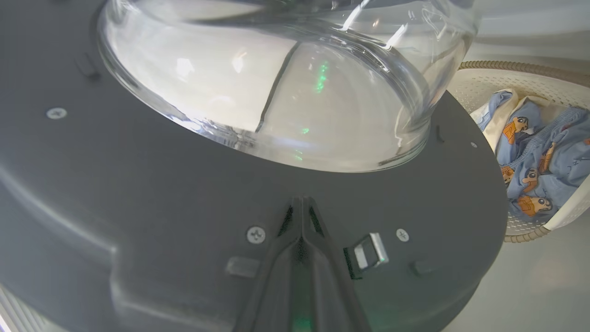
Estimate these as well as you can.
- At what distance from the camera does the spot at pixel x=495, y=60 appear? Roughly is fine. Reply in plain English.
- Close to 355 mm.
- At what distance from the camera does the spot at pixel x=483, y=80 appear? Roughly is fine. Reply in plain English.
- That's 397 mm.
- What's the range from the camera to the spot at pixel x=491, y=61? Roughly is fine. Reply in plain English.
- Estimated at 360 mm.
